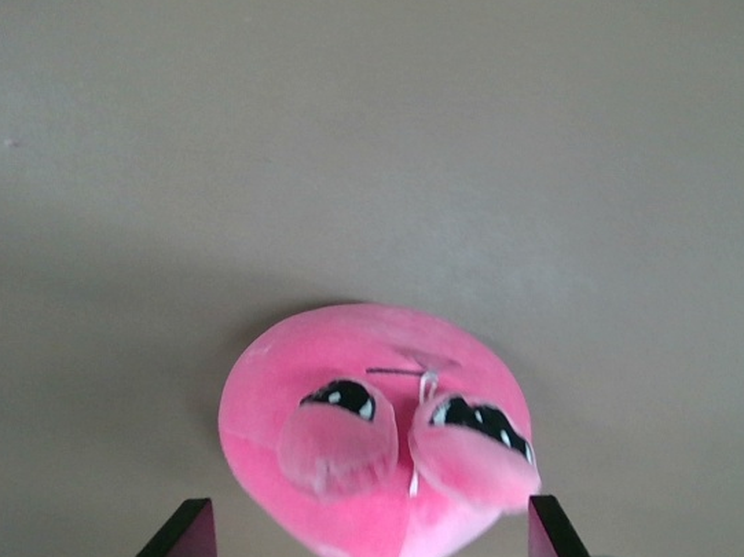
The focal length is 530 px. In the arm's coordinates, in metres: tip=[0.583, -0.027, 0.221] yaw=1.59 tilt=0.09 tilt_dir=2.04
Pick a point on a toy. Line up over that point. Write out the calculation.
Toy: at (374, 427)
Going straight down, the gripper lands at: (369, 465)
Gap right in the image ≈ 0.002 m
Gap up in the image ≈ 0.012 m
Image right, in the arm's axes = (cos(yaw), sin(yaw)) = (cos(1.59), sin(1.59)) = (-0.019, 1.000)
Image up, in the arm's axes = (-sin(yaw), cos(yaw)) = (-1.000, -0.019)
Move = gap right × image right + gap up × image up = 0.002 × (-0.019, 1.000) + 0.012 × (-1.000, -0.019) = (-0.012, 0.002) m
New position = tip + move = (0.583, -0.027) + (-0.012, 0.002) = (0.571, -0.025) m
Length of the move = √((-0.012)² + 0.002²) = 0.012 m
Lined up before the move (within 0.02 m)? 0.012 < 0.02, so yes
